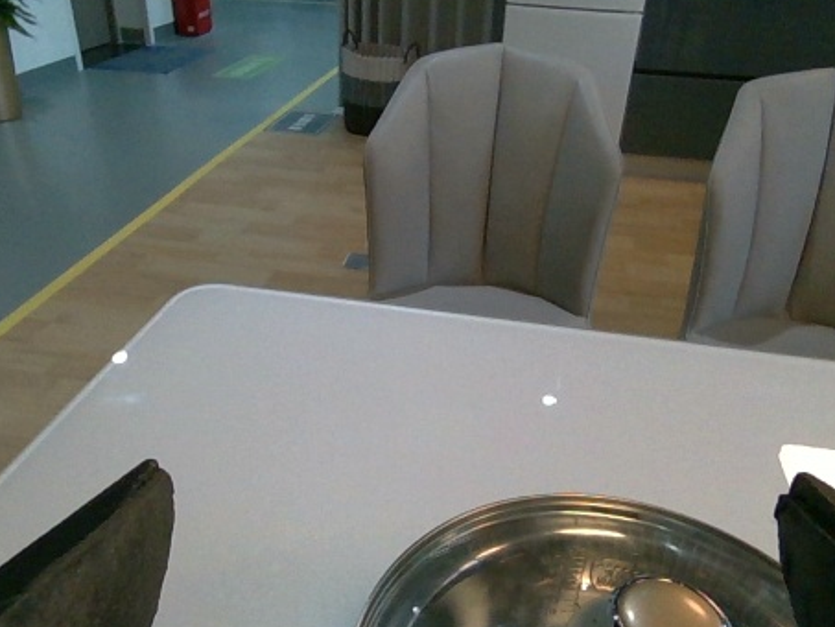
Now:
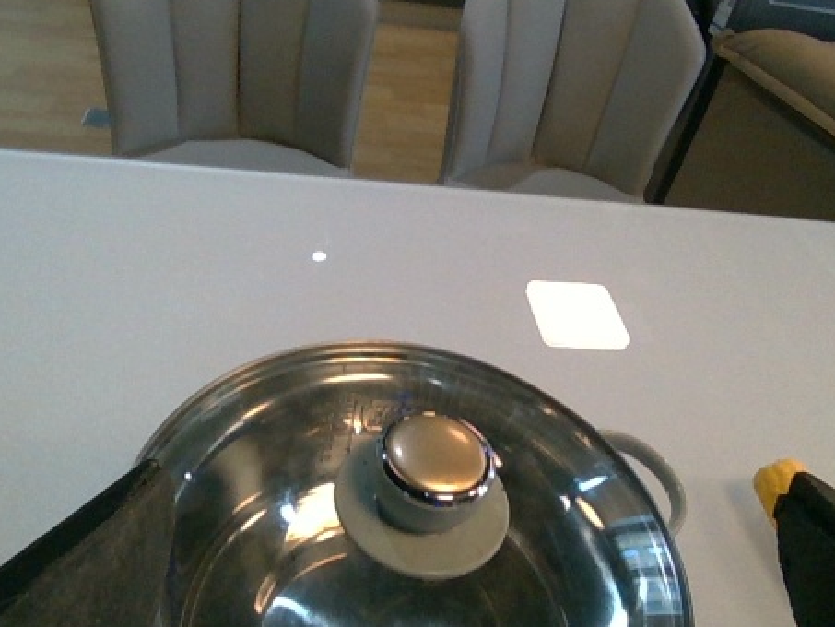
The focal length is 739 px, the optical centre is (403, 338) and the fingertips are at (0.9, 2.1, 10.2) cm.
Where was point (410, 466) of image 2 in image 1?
out of view
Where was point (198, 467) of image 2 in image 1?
[429, 600]
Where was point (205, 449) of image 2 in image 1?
[438, 583]
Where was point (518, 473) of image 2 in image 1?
out of view
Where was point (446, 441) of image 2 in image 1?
[683, 612]
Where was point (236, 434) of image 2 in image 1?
[468, 573]
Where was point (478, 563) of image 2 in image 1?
out of view
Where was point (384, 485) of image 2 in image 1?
out of view
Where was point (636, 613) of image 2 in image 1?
out of view
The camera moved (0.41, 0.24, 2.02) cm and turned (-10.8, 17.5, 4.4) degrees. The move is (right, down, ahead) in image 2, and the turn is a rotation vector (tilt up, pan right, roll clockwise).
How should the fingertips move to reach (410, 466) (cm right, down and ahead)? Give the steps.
In image 1: out of view, so can't triangulate
Estimated depth: about 27.2 cm
Right of the camera = (x - centre x) * depth / focal length = (410 - 403) * 27.2 / 739 = 0.3 cm
Down from the camera = (y - centre y) * depth / focal length = (466 - 338) * 27.2 / 739 = 4.7 cm
From the fingertips = (right, down, depth) - fingertips = (0.3, 4.7, 27.2) - (0.9, 2.1, 10.2) = (-0.6, 2.6, 17.0) cm
Between the fingers? no
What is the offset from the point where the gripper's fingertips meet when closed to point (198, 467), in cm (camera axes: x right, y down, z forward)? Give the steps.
In image 1: (429, 600)
Lens distortion: small, but there's too little parallax to triangulate reliably
Estimated depth: about 33.7 cm
Right of the camera = (x - centre x) * depth / focal length = (198 - 403) * 33.7 / 739 = -9.3 cm
Down from the camera = (y - centre y) * depth / focal length = (467 - 338) * 33.7 / 739 = 5.9 cm
From the fingertips = (right, down, depth) - fingertips = (-9.3, 5.9, 33.7) - (0.9, 2.1, 10.2) = (-10.2, 3.8, 23.5) cm
Between the fingers? no
